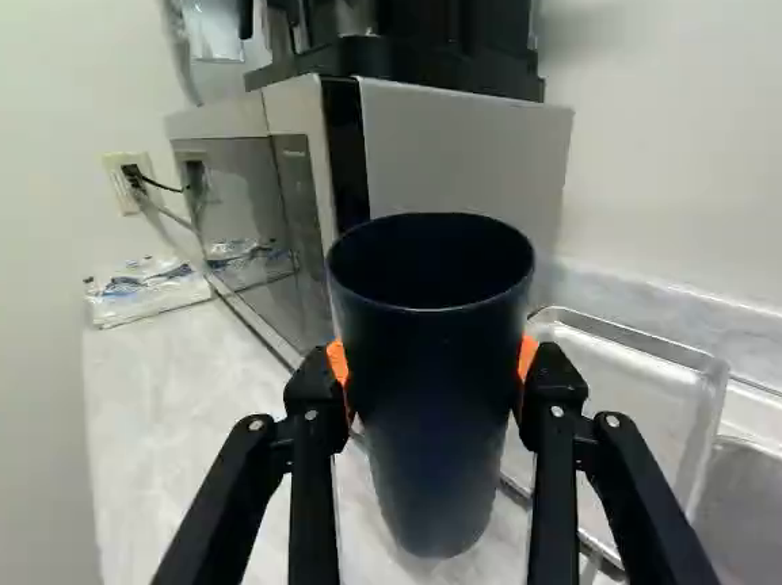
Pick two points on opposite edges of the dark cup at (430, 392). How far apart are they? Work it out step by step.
True size ≈ 17.7 cm
Endpoints: (430, 214), (430, 555)
Size in pixels = 555 - 214 = 341 px
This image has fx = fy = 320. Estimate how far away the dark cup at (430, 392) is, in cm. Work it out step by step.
Distance = focal length * true size / size in pixels = 320 * 17.7 / 341 = 16.6 cm
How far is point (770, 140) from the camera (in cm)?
35.6
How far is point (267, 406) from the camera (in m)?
0.375
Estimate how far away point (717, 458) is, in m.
0.323
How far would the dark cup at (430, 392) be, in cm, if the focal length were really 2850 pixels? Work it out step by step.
Distance = focal length * true size / size in pixels = 2850 * 17.7 / 341 = 147.9 cm
